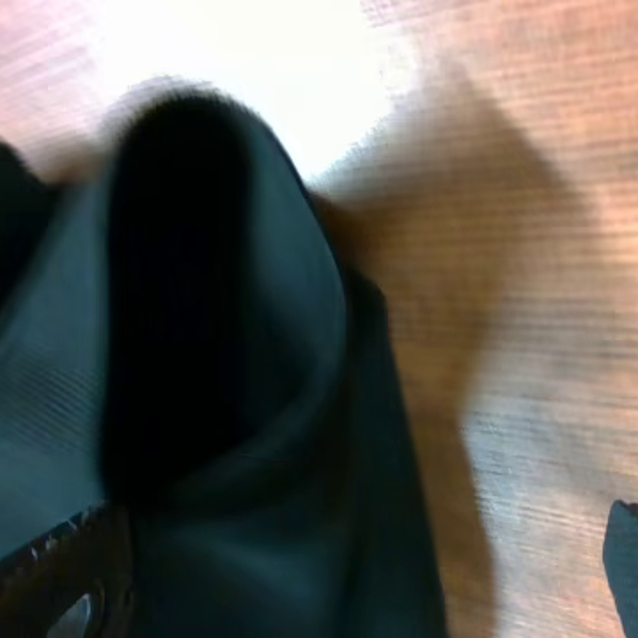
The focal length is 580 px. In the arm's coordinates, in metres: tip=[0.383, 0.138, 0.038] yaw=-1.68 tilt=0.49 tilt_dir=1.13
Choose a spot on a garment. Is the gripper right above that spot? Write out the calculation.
Garment: pixel (107, 337)
Where the gripper would land: (476, 414)
Gap right in the image: about -0.051 m
Gap up in the image: about 0.029 m
Image right, in the arm's axes = (cos(yaw), sin(yaw)) = (cos(-1.68), sin(-1.68)) = (-0.109, -0.994)
Image up, in the arm's axes = (-sin(yaw), cos(yaw)) = (0.994, -0.109)
Move = gap right * image right + gap up * image up = -0.051 * (-0.109, -0.994) + 0.029 * (0.994, -0.109) = (0.034, 0.048) m
New position = tip + move = (0.383, 0.138) + (0.034, 0.048) = (0.417, 0.186) m
Distance to move = sqrt(0.034^2 + 0.048^2) = 0.059 m
Lined up (within 0.02 m)? 0.059 >= 0.02, so no
